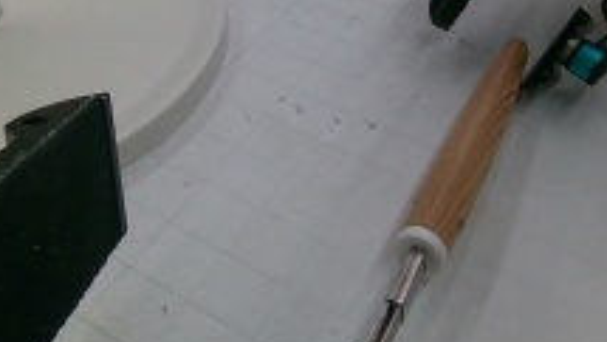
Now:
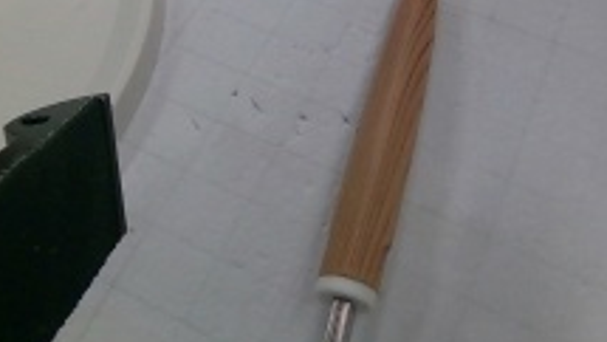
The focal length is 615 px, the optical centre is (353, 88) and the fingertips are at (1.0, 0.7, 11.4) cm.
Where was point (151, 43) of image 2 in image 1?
[215, 60]
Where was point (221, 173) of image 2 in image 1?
[266, 152]
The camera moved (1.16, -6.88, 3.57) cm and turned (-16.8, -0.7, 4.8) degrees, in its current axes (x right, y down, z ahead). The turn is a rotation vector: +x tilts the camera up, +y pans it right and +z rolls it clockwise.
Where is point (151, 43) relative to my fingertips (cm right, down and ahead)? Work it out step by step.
Same point in image 1: (215, 60)
Lens distortion: small
Corrected for the turn = (215, 60) rotated by (16.8, 0.7, -4.8) degrees = (206, -116)
Disparity in y = -116 - 43 = -159 px
Pixels from centre = -116 - 88 = -204 px
Depth = (focal length · move down - pixels from centre · move ahead) / disparity = (615 · (-6.88) - (-204) · 3.57) / (-159) = (-4231.2 - (-728.28)) / (-159) = -3502.92 / (-159) = 22.0 cm
Right of the camera = (x - centre x) · depth / focal length = (151 - 353) · 22.0 / 615 = -7.2 cm
Down from the camera = (y - centre y) · depth / focal length = (43 - 88) · 22.0 / 615 = -1.6 cm
Offset = (right, down, depth) - fingertips = (-7.2, -1.6, 22.0) - (1.0, 0.7, 11.4) = (-8.2, -2.3, 10.6) cm
Between the fingers? no
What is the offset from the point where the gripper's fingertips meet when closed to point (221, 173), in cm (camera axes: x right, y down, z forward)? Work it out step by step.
Same point in image 1: (266, 152)
Lens distortion: small
Corrected for the turn = (266, 152) rotated by (16.8, 0.7, -4.8) degrees = (271, -23)
Disparity in y = -23 - 173 = -196 px
Pixels from centre = -23 - 88 = -111 px
Depth = (focal length · move down - pixels from centre · move ahead) / disparity = (615 · (-6.88) - (-111) · 3.57) / (-196) = (-4231.2 - (-396.27)) / (-196) = -3834.93 / (-196) = 19.6 cm
Right of the camera = (x - centre x) · depth / focal length = (221 - 353) · 19.6 / 615 = -4.2 cm
Down from the camera = (y - centre y) · depth / focal length = (173 - 88) · 19.6 / 615 = 2.7 cm
Offset = (right, down, depth) - fingertips = (-4.2, 2.7, 19.6) - (1.0, 0.7, 11.4) = (-5.2, 2.0, 8.2) cm
Between the fingers? no
